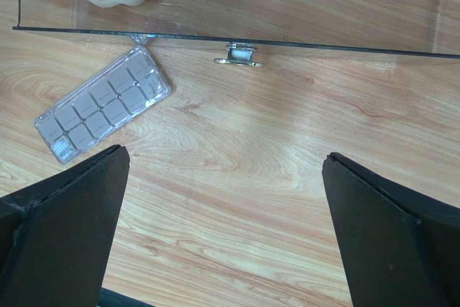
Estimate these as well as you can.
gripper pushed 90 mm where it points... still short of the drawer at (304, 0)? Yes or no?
yes

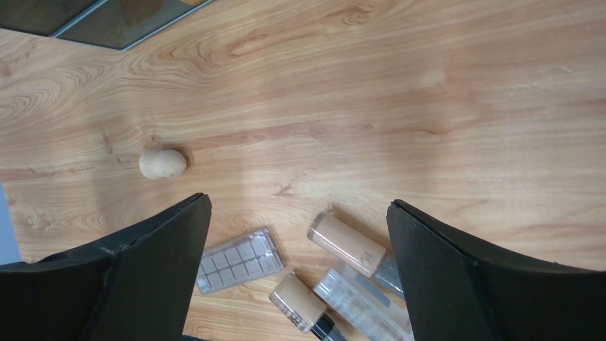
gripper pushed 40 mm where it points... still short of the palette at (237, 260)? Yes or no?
yes

